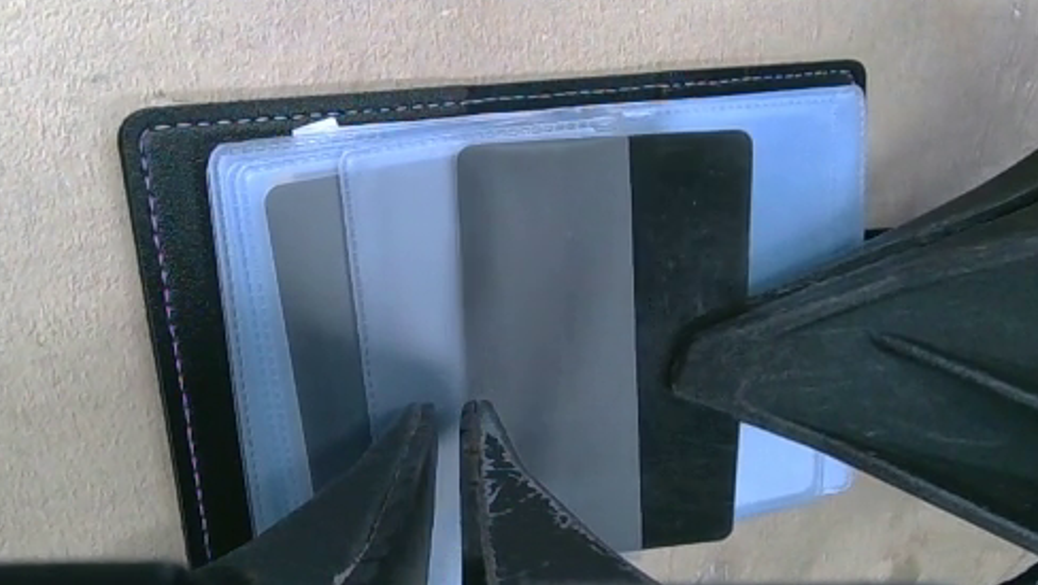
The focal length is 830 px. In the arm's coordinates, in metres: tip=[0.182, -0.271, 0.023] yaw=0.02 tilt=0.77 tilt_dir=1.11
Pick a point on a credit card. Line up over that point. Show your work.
Credit card: pixel (543, 318)
Going straight down, the gripper lands at: (419, 399)
Gap right in the image ≈ 0.019 m
Gap up in the image ≈ 0.017 m
Image right, in the arm's axes = (cos(yaw), sin(yaw)) = (cos(0.02), sin(0.02)) = (1.000, 0.020)
Image up, in the arm's axes = (-sin(yaw), cos(yaw)) = (-0.020, 1.000)
Move = gap right · image right + gap up · image up = 0.019 · (1.000, 0.020) + 0.017 · (-0.020, 1.000) = (0.019, 0.017) m
Target = tip + move = (0.182, -0.271) + (0.019, 0.017) = (0.201, -0.254) m
Distance to move = √(0.019² + 0.017²) = 0.025 m
Lined up before the move (within 0.02 m)? 0.025 ≥ 0.02, so no
